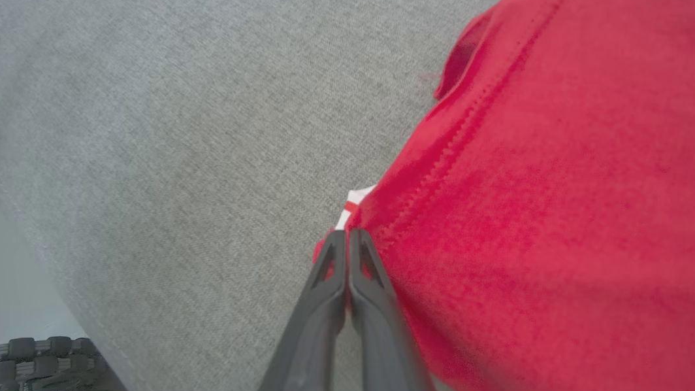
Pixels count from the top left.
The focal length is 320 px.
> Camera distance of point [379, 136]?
5.3 in
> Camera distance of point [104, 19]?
7.7 in
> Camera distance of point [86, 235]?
5.7 in
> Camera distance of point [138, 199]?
5.7 in
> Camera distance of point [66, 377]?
5.2 in
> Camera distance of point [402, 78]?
5.6 in
